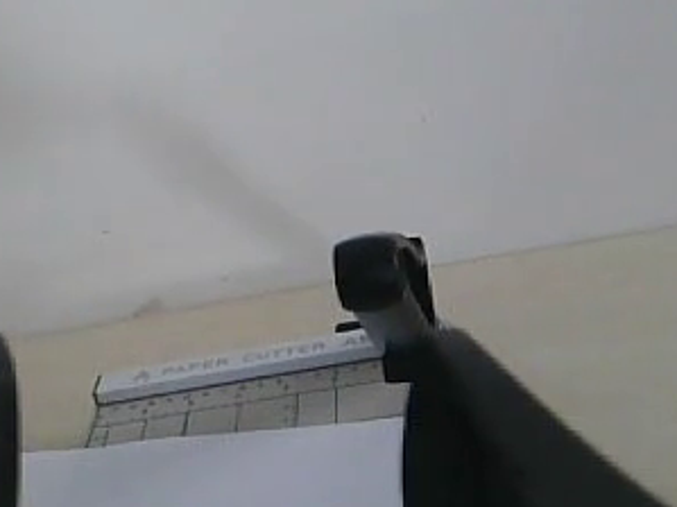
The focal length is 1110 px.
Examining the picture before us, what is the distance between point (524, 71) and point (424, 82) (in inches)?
2.35

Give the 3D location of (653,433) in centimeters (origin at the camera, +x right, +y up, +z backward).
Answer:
(14.6, -8.3, -56.5)

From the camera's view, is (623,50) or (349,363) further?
(623,50)

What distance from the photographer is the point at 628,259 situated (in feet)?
2.334

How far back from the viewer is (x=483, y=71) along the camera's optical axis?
0.688 metres

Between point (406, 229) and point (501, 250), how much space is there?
0.062 meters

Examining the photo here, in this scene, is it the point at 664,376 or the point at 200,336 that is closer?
the point at 664,376

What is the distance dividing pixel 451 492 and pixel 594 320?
1.867 ft

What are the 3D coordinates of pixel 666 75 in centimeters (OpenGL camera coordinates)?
(19.5, 10.7, -68.8)

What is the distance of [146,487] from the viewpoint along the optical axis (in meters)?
0.547

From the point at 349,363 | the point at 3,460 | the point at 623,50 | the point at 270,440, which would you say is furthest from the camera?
the point at 623,50

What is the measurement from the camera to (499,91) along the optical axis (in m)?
0.695

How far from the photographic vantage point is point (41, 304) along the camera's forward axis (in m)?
0.783

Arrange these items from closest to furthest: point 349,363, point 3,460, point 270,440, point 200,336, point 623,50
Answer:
point 3,460, point 270,440, point 349,363, point 623,50, point 200,336

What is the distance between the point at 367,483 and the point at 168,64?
304 mm

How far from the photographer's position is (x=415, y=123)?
2.320 feet

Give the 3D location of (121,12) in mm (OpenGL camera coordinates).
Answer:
(-135, 149, -674)

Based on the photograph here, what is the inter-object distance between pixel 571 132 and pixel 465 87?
0.235 ft

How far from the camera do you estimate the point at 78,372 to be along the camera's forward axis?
73.2 cm

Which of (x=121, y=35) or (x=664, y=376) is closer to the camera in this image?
(x=664, y=376)

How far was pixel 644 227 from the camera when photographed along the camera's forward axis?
738mm

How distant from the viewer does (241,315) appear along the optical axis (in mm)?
751

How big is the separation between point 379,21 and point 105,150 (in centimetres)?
19.9
